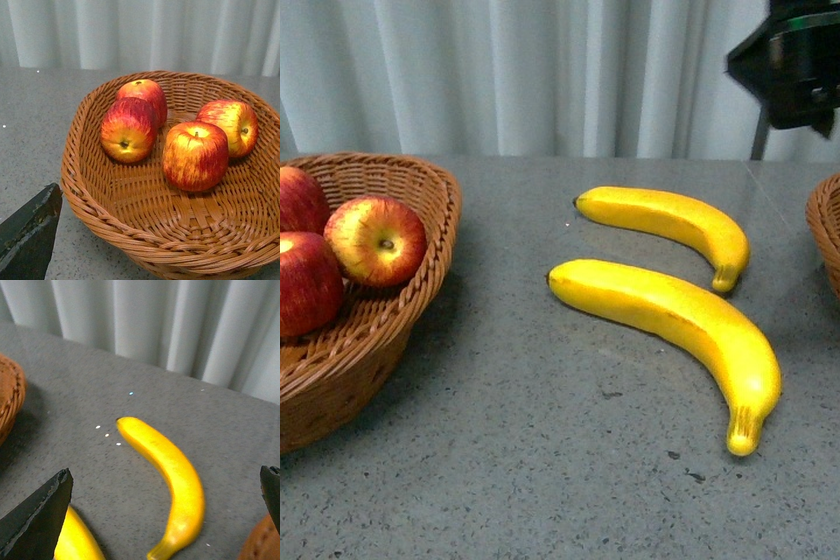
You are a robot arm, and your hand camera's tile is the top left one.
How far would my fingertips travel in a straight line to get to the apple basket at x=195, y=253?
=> Around 9.3 cm.
